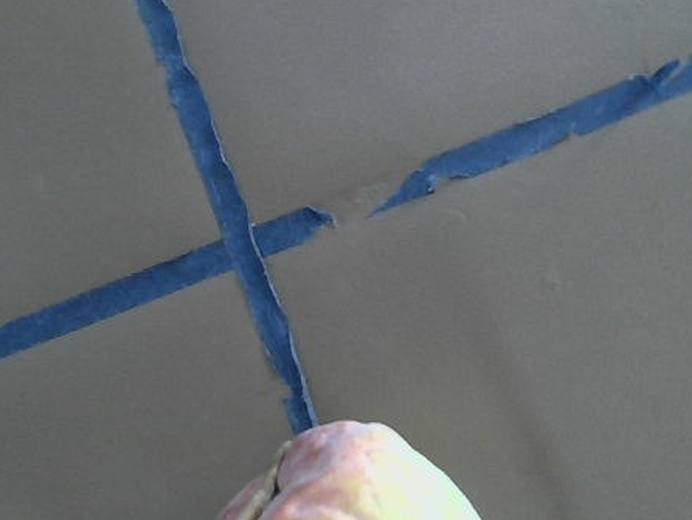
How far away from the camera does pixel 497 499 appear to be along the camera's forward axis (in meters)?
0.208

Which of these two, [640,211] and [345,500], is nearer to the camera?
[345,500]

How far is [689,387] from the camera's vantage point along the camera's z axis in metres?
0.208

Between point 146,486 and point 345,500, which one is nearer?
point 345,500

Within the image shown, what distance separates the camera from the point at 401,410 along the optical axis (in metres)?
0.211

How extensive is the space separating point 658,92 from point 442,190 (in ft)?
0.216

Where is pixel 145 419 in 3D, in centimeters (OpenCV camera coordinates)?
(-6.2, 4.9, 21.5)

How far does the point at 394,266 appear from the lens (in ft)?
0.702

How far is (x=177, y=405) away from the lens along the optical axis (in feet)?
0.703

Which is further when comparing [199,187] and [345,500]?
[199,187]

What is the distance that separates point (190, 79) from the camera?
8.74 inches

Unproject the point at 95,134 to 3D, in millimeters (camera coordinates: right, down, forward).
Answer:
(-79, -40, 222)

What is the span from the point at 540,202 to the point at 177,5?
0.411 feet

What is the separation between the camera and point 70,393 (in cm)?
21.6

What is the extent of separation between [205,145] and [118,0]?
54 mm

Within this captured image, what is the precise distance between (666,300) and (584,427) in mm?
43

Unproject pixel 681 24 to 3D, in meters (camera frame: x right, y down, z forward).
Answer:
(0.095, -0.067, 0.215)

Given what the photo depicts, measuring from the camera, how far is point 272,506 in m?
0.155

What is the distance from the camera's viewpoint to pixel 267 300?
0.706 ft

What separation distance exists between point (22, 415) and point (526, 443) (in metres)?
0.154

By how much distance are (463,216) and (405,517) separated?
0.095 metres
